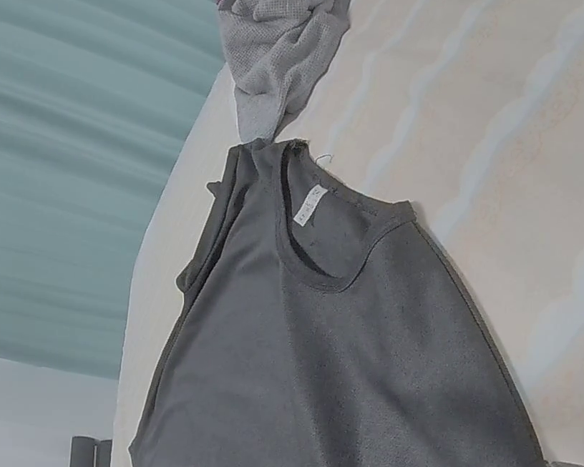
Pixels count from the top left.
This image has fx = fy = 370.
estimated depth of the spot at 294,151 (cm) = 34.2
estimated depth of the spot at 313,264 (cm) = 25.0
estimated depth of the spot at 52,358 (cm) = 230.1
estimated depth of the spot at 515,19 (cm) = 16.6
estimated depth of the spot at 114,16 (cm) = 134.1
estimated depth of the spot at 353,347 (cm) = 18.6
